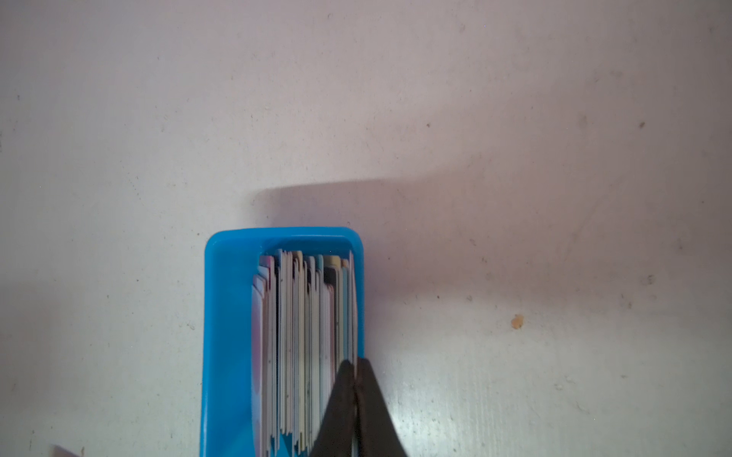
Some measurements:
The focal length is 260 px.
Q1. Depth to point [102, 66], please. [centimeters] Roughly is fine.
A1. 25 cm

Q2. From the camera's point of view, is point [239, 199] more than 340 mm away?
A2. no

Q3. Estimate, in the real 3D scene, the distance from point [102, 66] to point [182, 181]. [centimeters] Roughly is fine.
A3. 15 cm

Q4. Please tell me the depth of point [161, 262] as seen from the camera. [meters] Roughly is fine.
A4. 0.21 m

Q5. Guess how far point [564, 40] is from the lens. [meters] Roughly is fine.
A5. 0.15 m

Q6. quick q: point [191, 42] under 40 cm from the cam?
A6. yes

